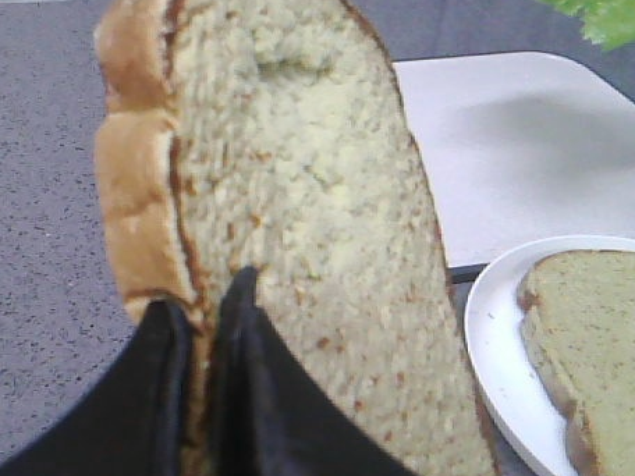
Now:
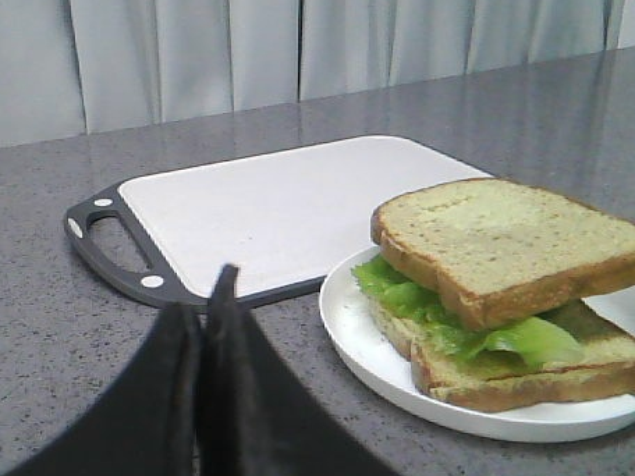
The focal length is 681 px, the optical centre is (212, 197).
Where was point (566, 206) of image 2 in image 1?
out of view
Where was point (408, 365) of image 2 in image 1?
[562, 423]
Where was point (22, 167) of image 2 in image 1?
hidden
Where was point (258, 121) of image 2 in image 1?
[398, 3]
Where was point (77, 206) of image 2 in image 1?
hidden
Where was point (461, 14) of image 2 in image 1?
out of view
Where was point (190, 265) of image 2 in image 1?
hidden
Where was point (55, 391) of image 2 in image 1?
hidden
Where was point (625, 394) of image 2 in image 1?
out of view
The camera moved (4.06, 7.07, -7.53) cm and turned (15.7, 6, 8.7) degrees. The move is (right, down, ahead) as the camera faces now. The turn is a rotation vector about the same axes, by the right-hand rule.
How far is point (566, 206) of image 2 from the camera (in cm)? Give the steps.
Same point in image 1: out of view, so can't triangulate
Depth ~ 38.5 cm
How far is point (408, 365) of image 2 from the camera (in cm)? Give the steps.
Same point in image 1: (562, 423)
Lens distortion: small
With the camera's turn undone = (562, 423) rotated by (-15.7, -6, -8.7) degrees = (560, 579)
Shift in y = 579 - 365 = 214 px
Pixels from centre = 579 - 197 = 382 px
Depth = (focal length * move down - pixels from centre * move ahead) / shift = (681 * 7.07 - 382 * (-7.53)) / 214 = (4814.67 - (-2876.46)) / 214 = 7691.13 / 214 = 35.9 cm
